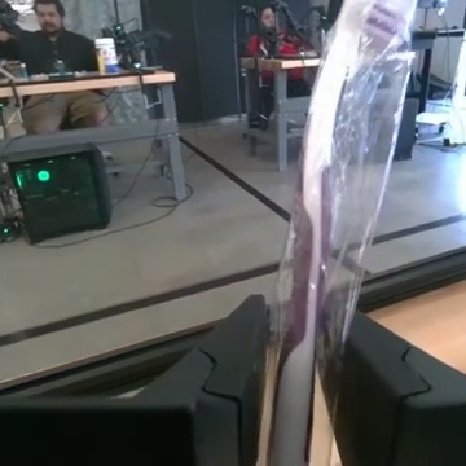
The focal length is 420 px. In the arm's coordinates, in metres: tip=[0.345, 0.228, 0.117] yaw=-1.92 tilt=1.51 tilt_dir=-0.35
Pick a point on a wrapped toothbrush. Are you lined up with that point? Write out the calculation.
Wrapped toothbrush: at (324, 194)
Spot straight below the gripper: (293, 309)
Offset right in the picture ≈ 0.004 m
Offset up in the picture ≈ -0.013 m (as if seen from straight overhead; perspective puts the point's pixel above the landing spot)
Picture right, in the arm's axes = (cos(yaw), sin(yaw)) = (cos(-1.92), sin(-1.92)) = (-0.342, -0.940)
Picture up, in the arm's axes = (-sin(yaw), cos(yaw)) = (0.940, -0.342)
Move = offset right · picture right + offset up · picture up = 0.004 · (-0.342, -0.940) + (-0.013) · (0.940, -0.342) = (-0.014, 0.001) m
Goal = tip + move = (0.345, 0.228) + (-0.014, 0.001) = (0.331, 0.229) m
Length of the move = √((-0.014)² + 0.001²) = 0.014 m
Lined up (within 0.02 m)? 0.014 < 0.02, so yes
